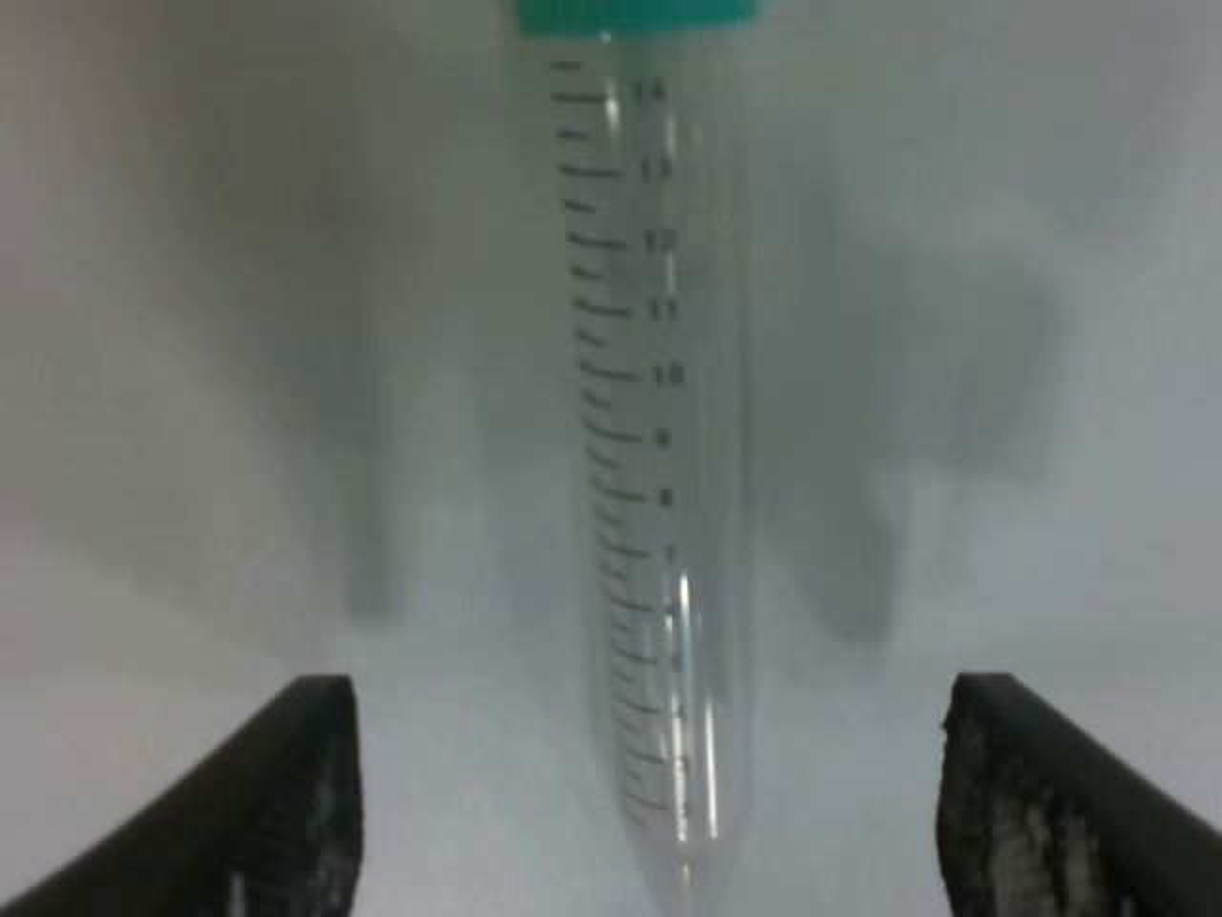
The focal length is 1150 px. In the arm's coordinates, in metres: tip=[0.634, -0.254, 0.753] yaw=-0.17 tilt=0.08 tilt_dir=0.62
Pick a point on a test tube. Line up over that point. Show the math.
Test tube: pixel (650, 480)
Spot straight below the gripper: (631, 636)
Error right in the picture ~ 0.003 m
Error up in the picture ~ 0.021 m
Picture right, in the arm's axes = (cos(yaw), sin(yaw)) = (cos(-0.17), sin(-0.17)) = (0.986, -0.169)
Picture up, in the arm's axes = (-sin(yaw), cos(yaw)) = (0.169, 0.986)
Move = error right * picture right + error up * picture up = 0.003 * (0.986, -0.169) + 0.021 * (0.169, 0.986) = (0.007, 0.020) m
Target = tip + move = (0.634, -0.254) + (0.007, 0.020) = (0.641, -0.234) m
Length of the move = sqrt(0.007**2 + 0.020**2) = 0.021 m
Lined up already (within 0.02 m)? 0.021 >= 0.02, so no
